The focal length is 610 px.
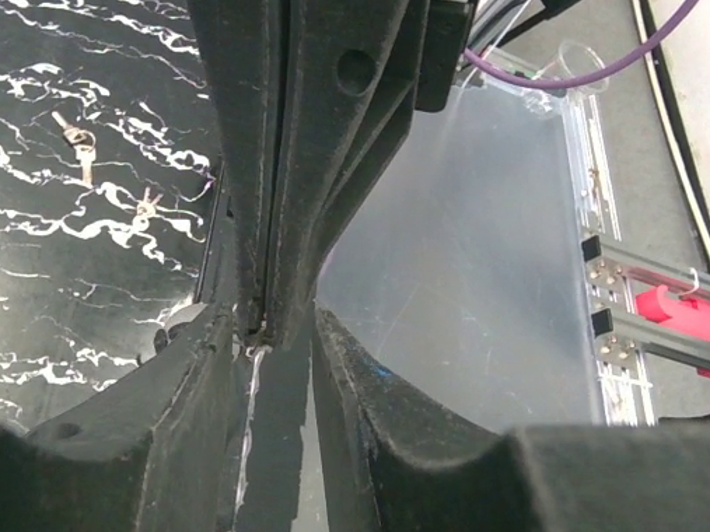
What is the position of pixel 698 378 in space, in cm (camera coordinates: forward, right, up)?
(112.6, 58.5, -19.3)

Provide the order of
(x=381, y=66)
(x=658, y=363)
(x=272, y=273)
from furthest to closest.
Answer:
(x=658, y=363) > (x=272, y=273) > (x=381, y=66)

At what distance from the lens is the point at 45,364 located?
47.0 cm

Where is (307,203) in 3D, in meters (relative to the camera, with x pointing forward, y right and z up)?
(0.138, -0.011, 0.014)

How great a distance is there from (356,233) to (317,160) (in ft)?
1.819

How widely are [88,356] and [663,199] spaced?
249.6 centimetres

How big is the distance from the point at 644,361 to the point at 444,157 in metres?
0.370

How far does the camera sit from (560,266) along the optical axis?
0.834 meters

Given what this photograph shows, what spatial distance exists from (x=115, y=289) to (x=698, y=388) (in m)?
1.009

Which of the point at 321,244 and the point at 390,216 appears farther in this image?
the point at 390,216

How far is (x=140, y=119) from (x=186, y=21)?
0.532 ft

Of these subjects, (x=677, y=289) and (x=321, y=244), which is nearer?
(x=321, y=244)

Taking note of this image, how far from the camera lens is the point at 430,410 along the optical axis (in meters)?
0.086

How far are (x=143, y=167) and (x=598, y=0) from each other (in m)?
2.926

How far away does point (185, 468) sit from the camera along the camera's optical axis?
0.081 m

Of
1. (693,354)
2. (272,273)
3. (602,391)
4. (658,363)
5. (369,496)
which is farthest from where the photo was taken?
(658,363)

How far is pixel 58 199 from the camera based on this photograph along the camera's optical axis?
1.730 ft

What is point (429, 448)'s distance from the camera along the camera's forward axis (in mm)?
70

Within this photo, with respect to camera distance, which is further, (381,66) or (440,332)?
(440,332)

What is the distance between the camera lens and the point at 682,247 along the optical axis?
244.3cm

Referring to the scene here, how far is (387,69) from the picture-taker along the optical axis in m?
0.155

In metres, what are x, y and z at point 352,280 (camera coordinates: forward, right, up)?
(0.658, -0.005, -0.015)

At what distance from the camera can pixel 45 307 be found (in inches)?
19.18
